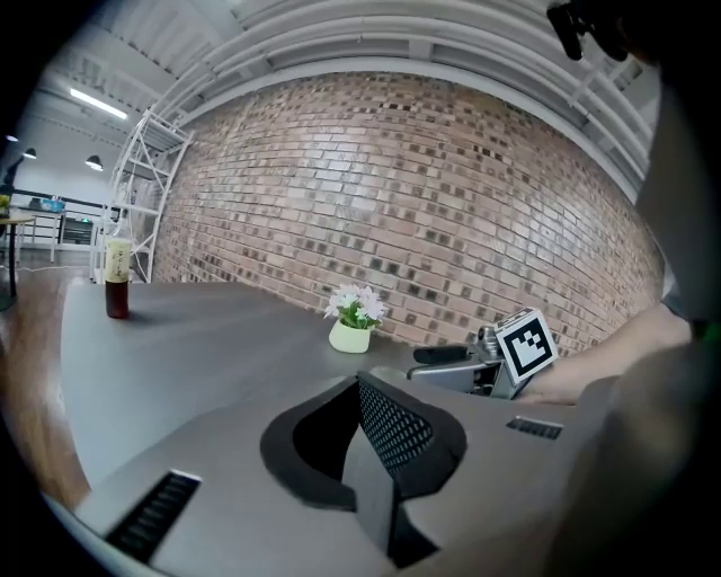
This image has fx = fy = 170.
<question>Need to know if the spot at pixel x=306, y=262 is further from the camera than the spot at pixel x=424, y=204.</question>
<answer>yes</answer>
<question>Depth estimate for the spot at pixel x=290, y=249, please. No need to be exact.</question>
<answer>80 cm</answer>
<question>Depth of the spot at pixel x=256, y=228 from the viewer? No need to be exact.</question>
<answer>83 cm</answer>
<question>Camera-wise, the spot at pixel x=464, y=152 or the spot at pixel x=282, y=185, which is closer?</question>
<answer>the spot at pixel x=464, y=152</answer>
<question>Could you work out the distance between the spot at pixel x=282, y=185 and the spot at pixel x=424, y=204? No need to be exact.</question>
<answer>74 cm</answer>
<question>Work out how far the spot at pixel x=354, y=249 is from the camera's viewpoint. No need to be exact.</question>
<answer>74 cm</answer>
